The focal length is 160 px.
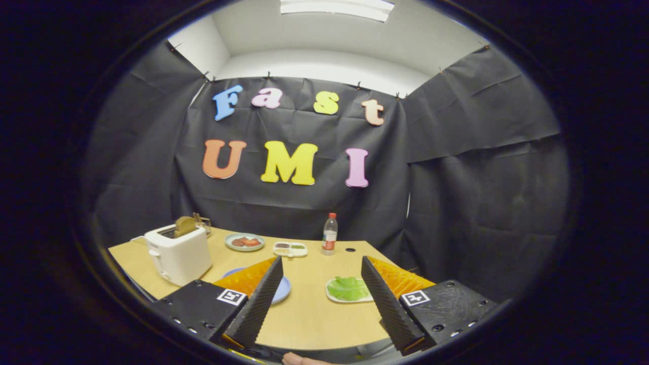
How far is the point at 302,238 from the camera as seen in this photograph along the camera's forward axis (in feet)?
3.307

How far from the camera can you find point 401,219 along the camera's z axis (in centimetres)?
107.1

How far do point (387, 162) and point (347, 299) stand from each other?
102.1 cm

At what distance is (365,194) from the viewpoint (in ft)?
3.642

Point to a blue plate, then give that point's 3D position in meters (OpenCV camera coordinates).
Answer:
[282,291], at (-0.129, 0.334, 0.349)

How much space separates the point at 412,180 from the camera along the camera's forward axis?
1.065m

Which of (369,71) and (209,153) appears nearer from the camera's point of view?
(209,153)

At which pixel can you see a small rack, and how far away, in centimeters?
(202, 222), 60.0 centimeters

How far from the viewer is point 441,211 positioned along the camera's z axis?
2.546ft

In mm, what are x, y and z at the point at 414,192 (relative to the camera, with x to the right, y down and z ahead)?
(594, 46, 1030)

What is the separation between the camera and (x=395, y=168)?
3.623 ft

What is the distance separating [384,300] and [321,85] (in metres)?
1.475

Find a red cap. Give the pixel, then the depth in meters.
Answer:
[332, 216], 0.718 meters

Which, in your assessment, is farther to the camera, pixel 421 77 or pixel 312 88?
pixel 421 77

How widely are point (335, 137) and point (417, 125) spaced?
636 mm

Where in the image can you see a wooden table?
(309, 314)

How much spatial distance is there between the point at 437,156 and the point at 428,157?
0.078 meters

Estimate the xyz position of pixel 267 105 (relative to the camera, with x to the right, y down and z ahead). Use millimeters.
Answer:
(-466, -700, 1023)

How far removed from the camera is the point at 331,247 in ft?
2.298

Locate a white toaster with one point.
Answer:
(178, 254)

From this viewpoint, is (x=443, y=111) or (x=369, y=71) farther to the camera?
(x=369, y=71)

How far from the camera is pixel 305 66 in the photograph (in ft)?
3.665

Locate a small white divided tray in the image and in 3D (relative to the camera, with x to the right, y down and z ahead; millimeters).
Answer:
(290,249), at (-183, 337, 701)
